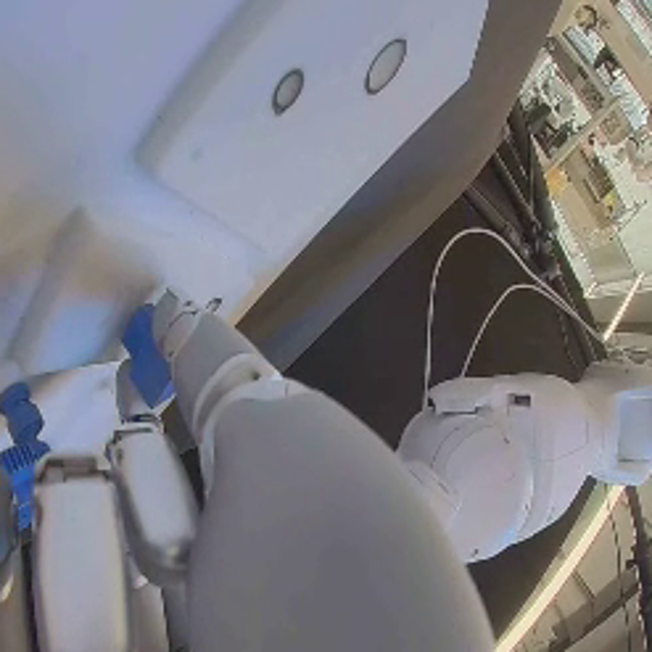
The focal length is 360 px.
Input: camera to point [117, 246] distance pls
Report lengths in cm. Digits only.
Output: 9.8
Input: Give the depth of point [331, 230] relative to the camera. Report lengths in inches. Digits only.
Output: 10.4
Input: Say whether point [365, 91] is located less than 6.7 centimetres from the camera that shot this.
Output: Nope.
